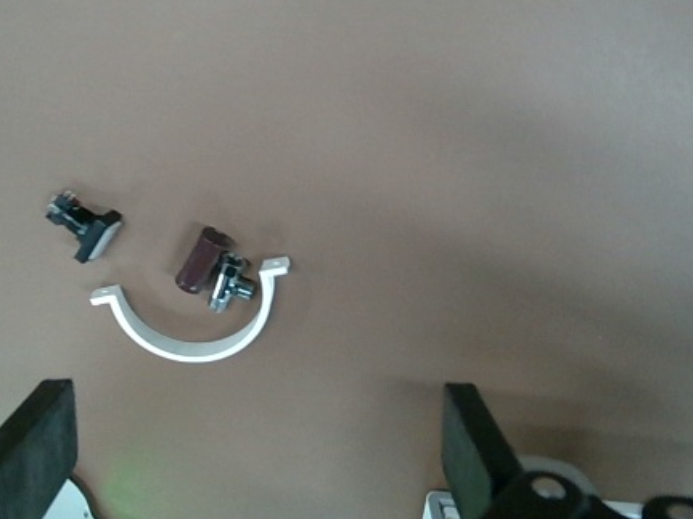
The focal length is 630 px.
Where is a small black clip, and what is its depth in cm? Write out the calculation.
Position in the image: (86, 225)
Opposite edges: (47, 211), (109, 242)
Size in the image = √((109 − 47)² + (242 − 211)²) = 69 px
Physical size ≈ 6.5 cm
Distance = focal length × physical size / size in the image = 630 × 6.5 / 69 = 59.3 cm
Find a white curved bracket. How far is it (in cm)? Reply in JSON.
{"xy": [193, 352], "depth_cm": 63.3}
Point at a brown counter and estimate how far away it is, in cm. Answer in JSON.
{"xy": [422, 31], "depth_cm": 53.5}
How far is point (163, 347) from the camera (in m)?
0.63
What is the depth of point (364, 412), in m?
0.67
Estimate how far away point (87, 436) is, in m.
0.69
